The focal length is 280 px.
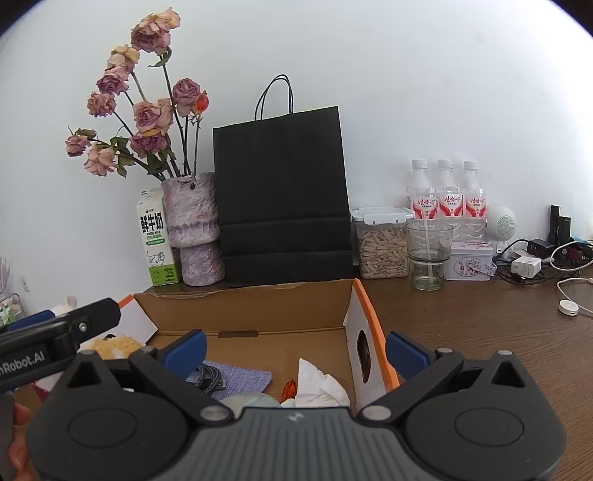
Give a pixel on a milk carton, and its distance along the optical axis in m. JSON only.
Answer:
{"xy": [155, 241], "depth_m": 0.586}

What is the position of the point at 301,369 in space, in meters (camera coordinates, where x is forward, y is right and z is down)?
(0.219, 0.004, 0.085)

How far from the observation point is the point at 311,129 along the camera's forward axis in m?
0.446

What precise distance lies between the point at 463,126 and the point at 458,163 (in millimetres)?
91

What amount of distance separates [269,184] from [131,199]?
1.511ft

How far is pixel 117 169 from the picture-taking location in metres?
0.462

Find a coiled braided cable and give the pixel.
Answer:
[209,375]

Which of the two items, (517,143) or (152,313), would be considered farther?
(517,143)

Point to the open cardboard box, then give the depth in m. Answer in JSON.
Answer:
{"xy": [252, 307], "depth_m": 0.360}

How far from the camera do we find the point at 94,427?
0.040 metres

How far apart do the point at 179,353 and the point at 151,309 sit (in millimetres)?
324

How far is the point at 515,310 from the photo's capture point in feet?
1.050

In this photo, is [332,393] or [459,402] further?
[332,393]

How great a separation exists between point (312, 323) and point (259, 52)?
1.972 feet

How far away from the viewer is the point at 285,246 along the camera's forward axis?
52.1 cm

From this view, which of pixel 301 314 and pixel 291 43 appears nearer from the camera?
pixel 301 314

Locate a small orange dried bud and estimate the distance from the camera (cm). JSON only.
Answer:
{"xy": [290, 388], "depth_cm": 24.3}

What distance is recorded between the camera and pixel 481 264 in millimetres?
433

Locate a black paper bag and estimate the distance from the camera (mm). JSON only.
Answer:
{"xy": [281, 192], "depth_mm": 494}

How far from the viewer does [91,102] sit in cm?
38.2

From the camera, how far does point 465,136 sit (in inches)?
19.06

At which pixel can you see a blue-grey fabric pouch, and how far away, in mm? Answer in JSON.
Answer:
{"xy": [241, 377], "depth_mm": 275}

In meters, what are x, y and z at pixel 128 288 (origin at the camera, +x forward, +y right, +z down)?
(0.772, -0.548, 0.070)
